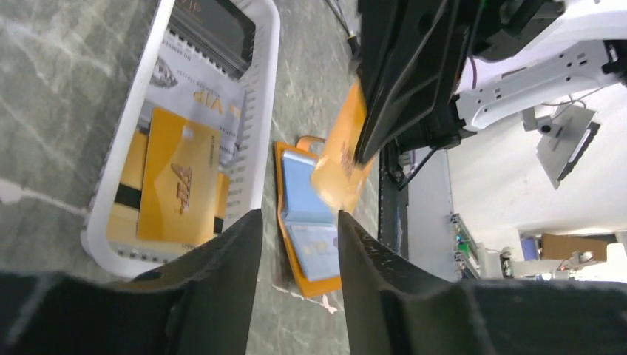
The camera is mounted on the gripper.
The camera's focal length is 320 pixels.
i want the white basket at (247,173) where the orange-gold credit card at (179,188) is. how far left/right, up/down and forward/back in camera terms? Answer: left: 40 mm, down: 11 mm, back: 32 mm
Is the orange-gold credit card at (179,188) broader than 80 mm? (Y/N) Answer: N
